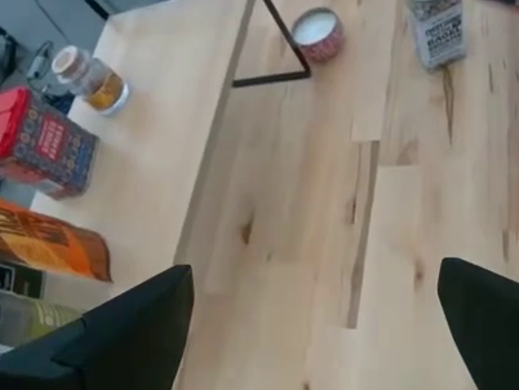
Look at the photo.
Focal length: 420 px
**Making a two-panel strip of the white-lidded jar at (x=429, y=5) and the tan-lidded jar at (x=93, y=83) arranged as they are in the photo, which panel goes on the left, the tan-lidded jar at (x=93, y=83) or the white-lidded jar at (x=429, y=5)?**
the tan-lidded jar

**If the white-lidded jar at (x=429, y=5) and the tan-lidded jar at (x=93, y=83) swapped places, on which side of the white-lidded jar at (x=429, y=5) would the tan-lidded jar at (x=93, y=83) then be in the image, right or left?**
right

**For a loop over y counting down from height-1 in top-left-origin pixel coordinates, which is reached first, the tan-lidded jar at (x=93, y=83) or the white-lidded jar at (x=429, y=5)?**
the tan-lidded jar

